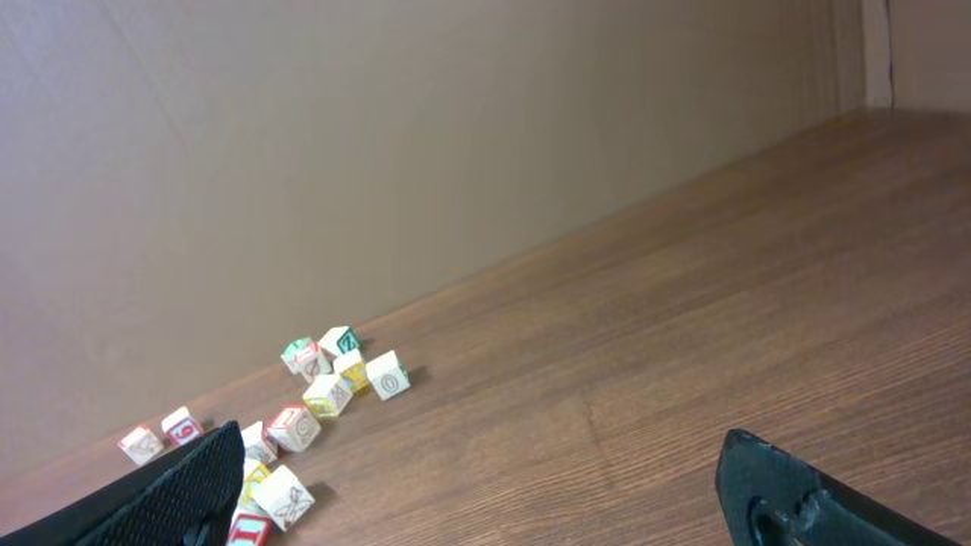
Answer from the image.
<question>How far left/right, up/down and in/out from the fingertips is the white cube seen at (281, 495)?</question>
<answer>Left by 14.9 cm; down by 22.9 cm; forward by 18.7 cm</answer>
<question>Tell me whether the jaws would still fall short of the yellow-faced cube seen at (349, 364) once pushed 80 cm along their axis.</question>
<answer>No</answer>
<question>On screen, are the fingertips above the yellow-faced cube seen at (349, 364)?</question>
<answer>No</answer>
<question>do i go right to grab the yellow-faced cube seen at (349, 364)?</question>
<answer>No</answer>
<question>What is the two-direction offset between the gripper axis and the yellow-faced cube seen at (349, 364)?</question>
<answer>Left by 13.5 cm; down by 22.0 cm</answer>
